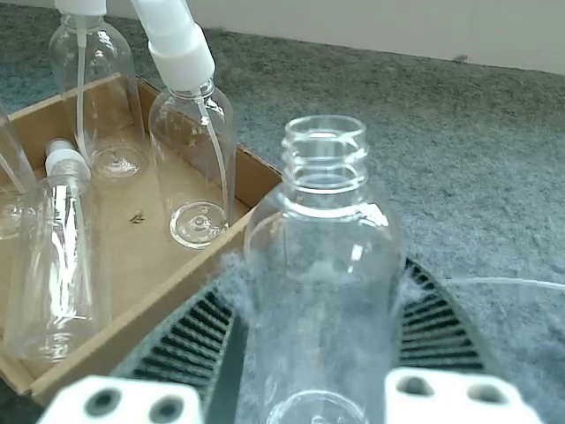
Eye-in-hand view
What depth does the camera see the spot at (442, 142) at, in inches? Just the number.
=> 13.5
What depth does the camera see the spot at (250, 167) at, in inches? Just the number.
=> 9.5
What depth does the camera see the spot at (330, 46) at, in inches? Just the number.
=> 16.7
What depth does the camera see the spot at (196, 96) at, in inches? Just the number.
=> 6.8
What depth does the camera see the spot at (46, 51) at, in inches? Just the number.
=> 13.8
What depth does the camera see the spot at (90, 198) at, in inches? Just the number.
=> 9.2
